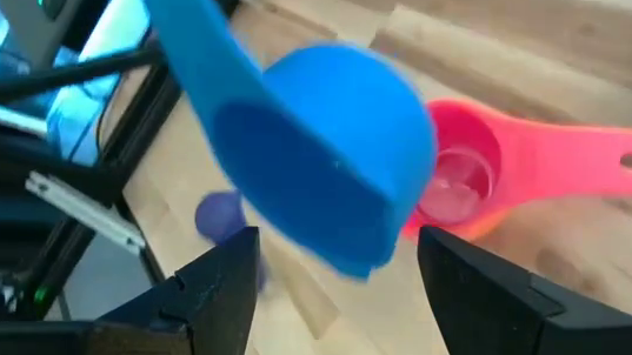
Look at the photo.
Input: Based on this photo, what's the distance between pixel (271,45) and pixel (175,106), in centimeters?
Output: The distance is about 16.4 centimeters.
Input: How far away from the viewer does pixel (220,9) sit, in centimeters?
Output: About 46.6 centimeters from the camera.
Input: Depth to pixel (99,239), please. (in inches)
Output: I'd estimate 20.2 inches.
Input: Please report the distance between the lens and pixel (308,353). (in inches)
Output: Roughly 11.5 inches.
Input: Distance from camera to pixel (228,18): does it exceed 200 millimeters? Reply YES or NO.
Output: YES
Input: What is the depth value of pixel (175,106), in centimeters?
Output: I'd estimate 49.5 centimeters.
